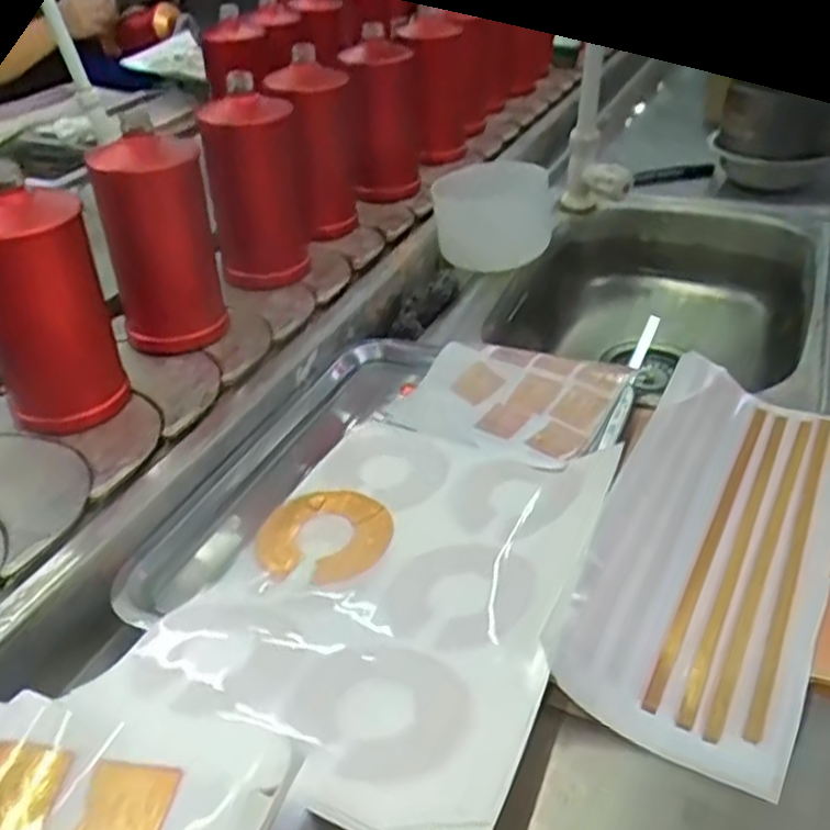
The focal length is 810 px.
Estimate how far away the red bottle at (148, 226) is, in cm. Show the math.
Endpoints: (136, 126), (190, 352)
Actual span ≈ 20.1 cm
Apparent span = √((190 - 136)² + (352 - 126)²) = 232 px
Distance from the camera = focal length · actual span / apparent span = 810 · 20.1 / 232 = 70.2 cm
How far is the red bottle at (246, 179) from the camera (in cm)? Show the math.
Endpoints: (244, 92), (265, 290)
Actual span ≈ 19.9 cm
Apparent span = √((265 - 244)² + (290 - 92)²) = 199 px
Distance from the camera = focal length · actual span / apparent span = 810 · 19.9 / 199 = 81.0 cm
